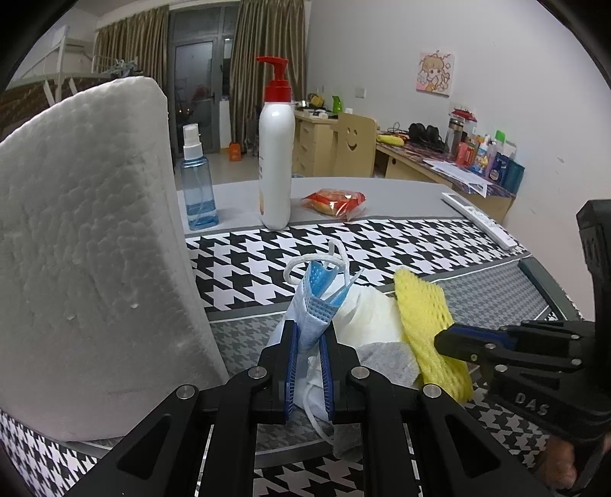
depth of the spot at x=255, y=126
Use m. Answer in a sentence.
I'd say 2.69 metres.
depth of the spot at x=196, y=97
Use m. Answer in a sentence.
I'd say 2.56 metres.
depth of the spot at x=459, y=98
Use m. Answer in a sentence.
I'd say 0.85 metres.
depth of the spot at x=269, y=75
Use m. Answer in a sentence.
I'd say 2.57 metres.
